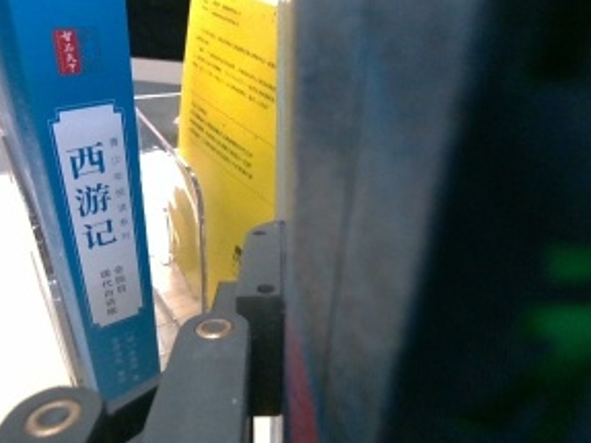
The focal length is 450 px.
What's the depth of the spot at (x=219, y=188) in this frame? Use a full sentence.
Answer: The camera is separated from the spot at (x=219, y=188) by 30.9 centimeters.
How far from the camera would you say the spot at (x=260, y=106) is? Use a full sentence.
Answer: From the lens, the spot at (x=260, y=106) is about 26.2 centimeters away.
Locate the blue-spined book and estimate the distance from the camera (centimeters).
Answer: (x=93, y=188), 13.6 centimeters
